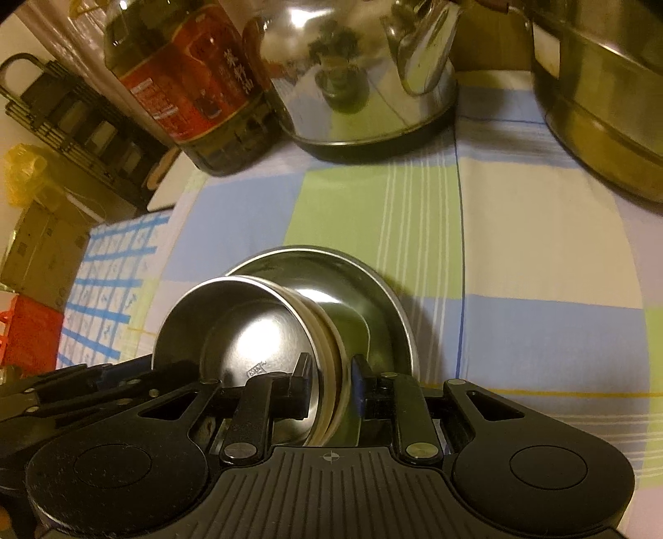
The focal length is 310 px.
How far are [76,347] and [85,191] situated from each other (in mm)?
1043

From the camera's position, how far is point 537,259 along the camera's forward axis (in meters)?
0.215

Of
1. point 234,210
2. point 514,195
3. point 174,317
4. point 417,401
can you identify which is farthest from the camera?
point 234,210

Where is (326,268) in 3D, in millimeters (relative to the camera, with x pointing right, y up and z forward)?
(-3, 14, 250)

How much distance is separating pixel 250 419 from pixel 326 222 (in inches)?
10.24

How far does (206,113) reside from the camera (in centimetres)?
31.0

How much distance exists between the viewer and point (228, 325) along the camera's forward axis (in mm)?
172

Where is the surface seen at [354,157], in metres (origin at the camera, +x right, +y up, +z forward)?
(0.026, 0.142, 0.320)

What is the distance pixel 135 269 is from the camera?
2.931 feet

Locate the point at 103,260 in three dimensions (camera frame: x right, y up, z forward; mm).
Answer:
(-948, 111, 1039)

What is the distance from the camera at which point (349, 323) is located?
23.5 cm

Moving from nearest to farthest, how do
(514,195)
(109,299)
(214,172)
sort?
1. (514,195)
2. (214,172)
3. (109,299)

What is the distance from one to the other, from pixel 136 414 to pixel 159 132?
223.3 centimetres

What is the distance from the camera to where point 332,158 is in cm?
33.3

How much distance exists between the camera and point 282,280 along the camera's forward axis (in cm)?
26.3

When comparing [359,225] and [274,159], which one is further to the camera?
[274,159]

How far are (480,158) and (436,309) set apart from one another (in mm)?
170

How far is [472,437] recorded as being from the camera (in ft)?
0.200

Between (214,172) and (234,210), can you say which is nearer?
(234,210)

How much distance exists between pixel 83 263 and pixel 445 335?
1.550m

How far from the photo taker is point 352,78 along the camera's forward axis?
24.5cm

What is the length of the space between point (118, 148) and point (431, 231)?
2.200 metres
